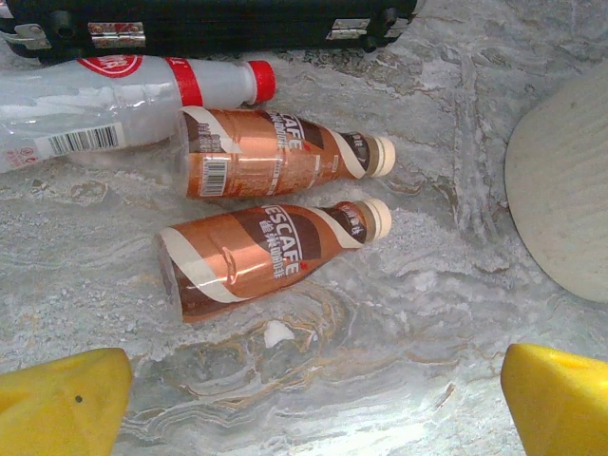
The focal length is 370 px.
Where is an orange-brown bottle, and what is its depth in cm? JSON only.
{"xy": [224, 260], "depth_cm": 20.3}
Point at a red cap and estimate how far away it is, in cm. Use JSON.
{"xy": [262, 70], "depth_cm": 27.2}
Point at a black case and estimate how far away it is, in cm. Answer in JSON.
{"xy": [45, 28], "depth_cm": 21.6}
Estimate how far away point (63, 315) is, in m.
0.23
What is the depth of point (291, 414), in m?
0.26
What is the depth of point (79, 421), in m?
0.07
